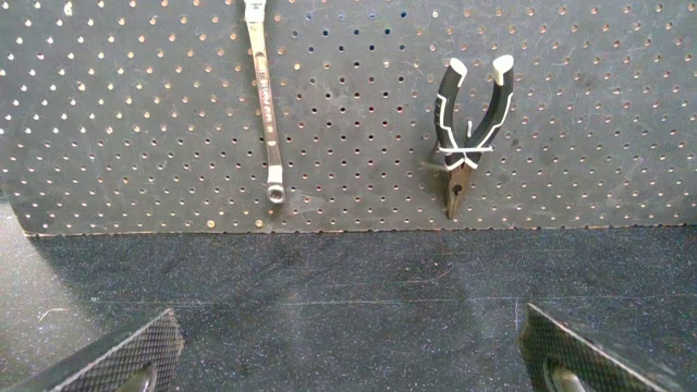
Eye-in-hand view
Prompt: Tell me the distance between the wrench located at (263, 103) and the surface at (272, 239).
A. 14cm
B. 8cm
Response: A

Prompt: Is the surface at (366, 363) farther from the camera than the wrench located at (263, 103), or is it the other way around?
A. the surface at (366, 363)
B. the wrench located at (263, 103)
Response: B

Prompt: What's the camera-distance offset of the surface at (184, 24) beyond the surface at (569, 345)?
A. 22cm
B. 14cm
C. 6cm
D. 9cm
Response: A

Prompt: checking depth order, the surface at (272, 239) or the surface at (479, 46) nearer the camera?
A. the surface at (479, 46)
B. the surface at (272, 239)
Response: A

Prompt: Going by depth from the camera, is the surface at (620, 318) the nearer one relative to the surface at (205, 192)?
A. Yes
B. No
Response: A

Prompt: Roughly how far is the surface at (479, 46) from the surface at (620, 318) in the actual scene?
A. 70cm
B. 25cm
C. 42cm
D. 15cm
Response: B

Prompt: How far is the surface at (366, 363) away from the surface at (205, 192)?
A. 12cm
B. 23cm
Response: B

